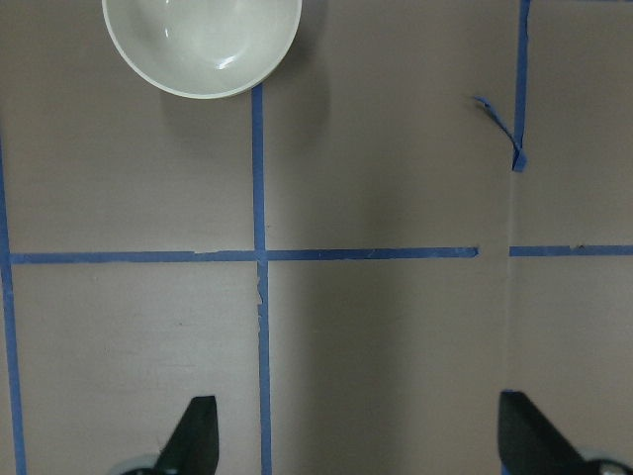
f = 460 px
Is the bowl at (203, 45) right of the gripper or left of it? left
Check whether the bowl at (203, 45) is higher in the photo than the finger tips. yes
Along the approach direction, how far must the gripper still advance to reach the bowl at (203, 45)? around 28.1 cm
